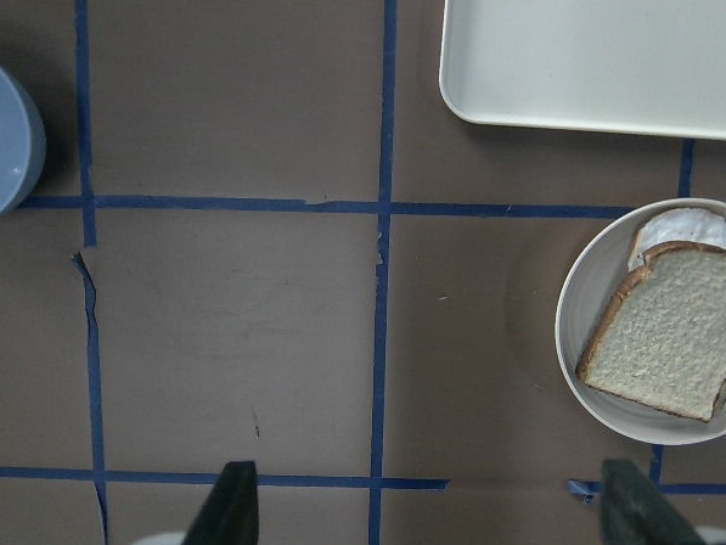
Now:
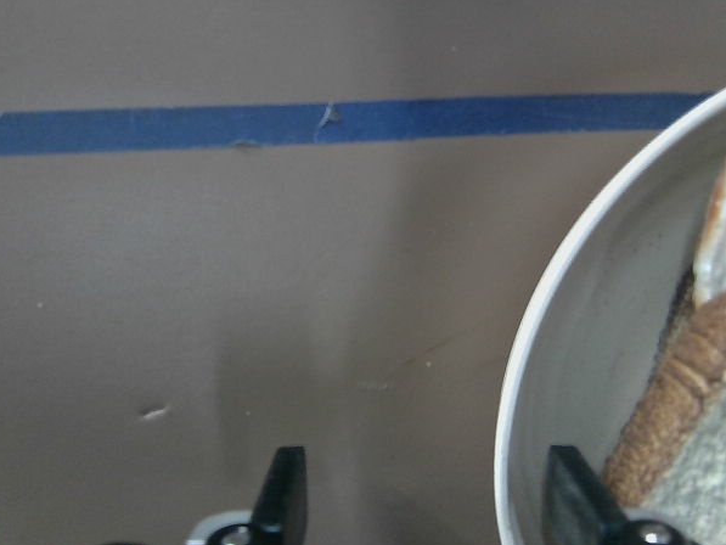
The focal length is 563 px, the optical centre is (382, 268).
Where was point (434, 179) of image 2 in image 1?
[543, 232]
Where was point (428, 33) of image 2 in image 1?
[545, 182]
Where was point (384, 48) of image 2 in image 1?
[529, 187]
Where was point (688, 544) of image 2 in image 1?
on the gripper
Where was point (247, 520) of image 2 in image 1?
on the gripper
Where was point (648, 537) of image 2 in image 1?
on the gripper
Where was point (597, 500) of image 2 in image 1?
on the gripper
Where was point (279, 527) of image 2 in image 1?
on the gripper
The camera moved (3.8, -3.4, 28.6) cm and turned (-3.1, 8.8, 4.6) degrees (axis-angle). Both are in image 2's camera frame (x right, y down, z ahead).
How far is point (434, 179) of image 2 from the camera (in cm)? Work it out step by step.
Match in image 1: (543, 232)
Lens distortion: small
Corrected for the turn = (543, 232) rotated by (3.1, -8.8, -4.6) degrees = (449, 194)
Disparity in x = 449 − 434 = 15 px
Pixels from centre = 449 − 382 = 67 px
Depth = (focal length × move right − pixels from centre × move ahead) / disparity = (563 × 3.8 − 67 × 28.6) / 15 = (2139.4 − 1916.2) / 15 = 223.2 / 15 = 14.9 cm
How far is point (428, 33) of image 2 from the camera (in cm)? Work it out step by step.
Match in image 1: (545, 182)
Lens distortion: small
Corrected for the turn = (545, 182) rotated by (3.1, -8.8, -4.6) degrees = (447, 144)
Disparity in y = 144 − 33 = 111 px
Pixels from centre = 144 − 268 = -124 px
Depth = (focal length × move down − pixels from centre × move ahead) / disparity = (563 × (-3.4) − (-124) × 28.6) / 111 = (-1914.2 − (-3546.4)) / 111 = 1632.2 / 111 = 14.7 cm
